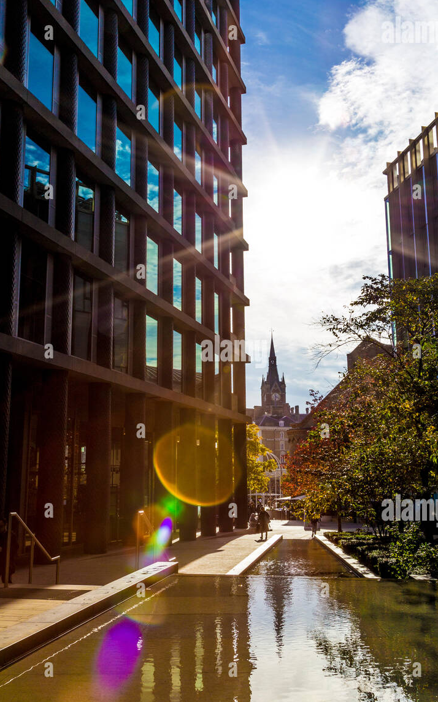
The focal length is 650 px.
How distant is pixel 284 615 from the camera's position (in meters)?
10.1

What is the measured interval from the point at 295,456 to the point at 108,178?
2336 cm

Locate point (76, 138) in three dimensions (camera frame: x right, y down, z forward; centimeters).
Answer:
(-428, -640, 1989)

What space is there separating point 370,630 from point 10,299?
11.6 m

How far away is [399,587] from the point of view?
12638mm

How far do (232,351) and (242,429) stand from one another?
4.89 m

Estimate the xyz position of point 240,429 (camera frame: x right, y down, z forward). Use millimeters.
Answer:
(1283, 4648, 37807)

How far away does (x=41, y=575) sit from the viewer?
1514 centimetres

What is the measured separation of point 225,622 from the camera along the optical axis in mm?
9503

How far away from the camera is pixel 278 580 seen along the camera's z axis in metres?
14.5

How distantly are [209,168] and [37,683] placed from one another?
30.9 metres

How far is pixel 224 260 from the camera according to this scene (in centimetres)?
3599

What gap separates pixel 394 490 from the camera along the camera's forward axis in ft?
57.5

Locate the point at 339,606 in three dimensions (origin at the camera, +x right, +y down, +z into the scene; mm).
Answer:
(2077, 4404, 10890)

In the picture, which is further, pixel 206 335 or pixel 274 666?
pixel 206 335

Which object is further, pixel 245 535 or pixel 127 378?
pixel 245 535

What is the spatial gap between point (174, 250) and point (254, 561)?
1500 centimetres

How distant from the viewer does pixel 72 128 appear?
19823 millimetres

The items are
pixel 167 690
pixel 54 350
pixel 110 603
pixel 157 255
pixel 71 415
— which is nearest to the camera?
pixel 167 690

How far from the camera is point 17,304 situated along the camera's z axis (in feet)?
54.4

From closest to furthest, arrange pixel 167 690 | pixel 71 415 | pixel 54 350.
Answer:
pixel 167 690, pixel 54 350, pixel 71 415

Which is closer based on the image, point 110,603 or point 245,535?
point 110,603

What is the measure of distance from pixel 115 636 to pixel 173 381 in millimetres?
19436
